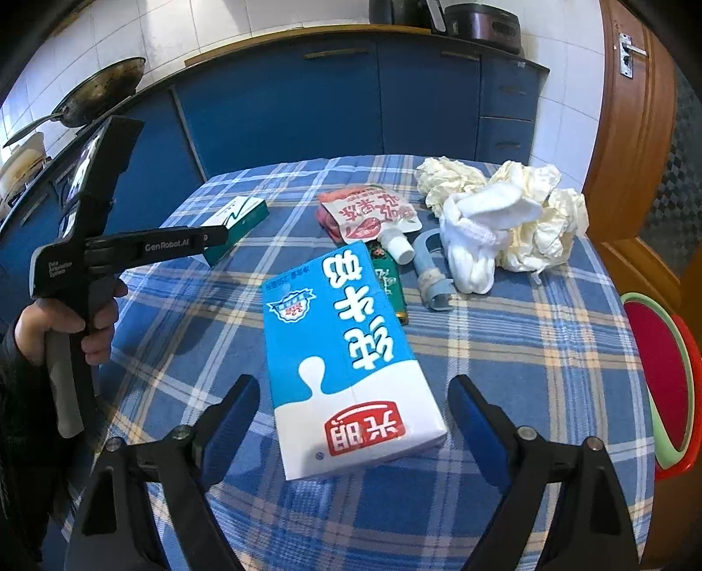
Give the pixel coordinates of the milk carton. Return JSON.
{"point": [347, 356]}
